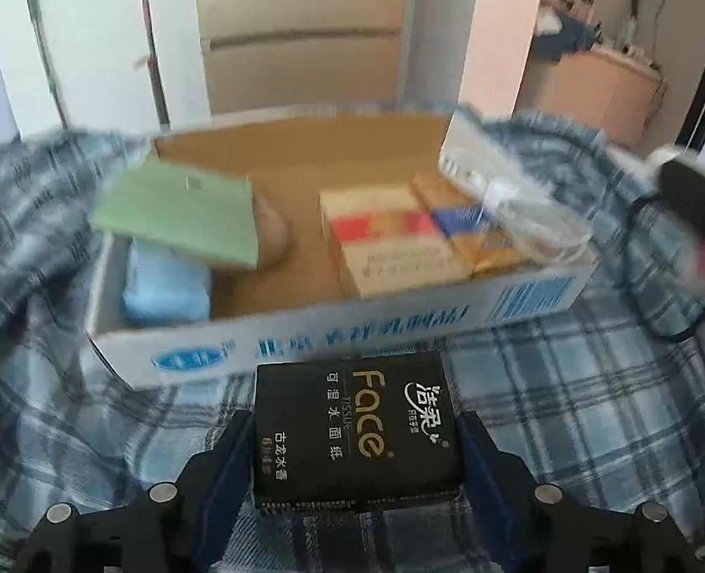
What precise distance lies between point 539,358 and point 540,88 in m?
1.371

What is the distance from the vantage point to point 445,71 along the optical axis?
1166mm

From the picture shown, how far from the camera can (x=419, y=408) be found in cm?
11.1

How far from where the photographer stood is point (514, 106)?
128.7 centimetres

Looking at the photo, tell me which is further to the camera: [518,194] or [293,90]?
[293,90]

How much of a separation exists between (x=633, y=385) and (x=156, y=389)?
246mm

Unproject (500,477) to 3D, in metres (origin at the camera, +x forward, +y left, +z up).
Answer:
(0.077, -0.035, -0.044)

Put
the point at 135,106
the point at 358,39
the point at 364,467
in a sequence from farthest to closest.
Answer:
1. the point at 135,106
2. the point at 358,39
3. the point at 364,467

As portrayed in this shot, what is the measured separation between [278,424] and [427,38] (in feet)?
4.955

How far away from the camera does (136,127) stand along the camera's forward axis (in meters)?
1.296

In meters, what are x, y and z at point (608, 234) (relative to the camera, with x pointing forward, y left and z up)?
(0.251, -0.200, 0.045)

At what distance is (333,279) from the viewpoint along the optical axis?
0.203 metres

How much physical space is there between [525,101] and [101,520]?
1576 millimetres

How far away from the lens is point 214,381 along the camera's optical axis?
0.517ft

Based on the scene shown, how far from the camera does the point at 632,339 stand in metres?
0.189

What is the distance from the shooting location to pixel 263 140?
0.871ft

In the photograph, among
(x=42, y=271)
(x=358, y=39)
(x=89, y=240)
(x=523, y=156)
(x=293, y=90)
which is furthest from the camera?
(x=293, y=90)

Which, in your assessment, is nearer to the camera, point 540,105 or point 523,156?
point 523,156

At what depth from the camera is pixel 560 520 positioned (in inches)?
2.34

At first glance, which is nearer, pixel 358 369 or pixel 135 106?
pixel 358 369

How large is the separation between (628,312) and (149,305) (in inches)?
10.81

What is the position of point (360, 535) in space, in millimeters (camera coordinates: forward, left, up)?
(113, -3, -86)

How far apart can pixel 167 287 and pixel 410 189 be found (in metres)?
0.151
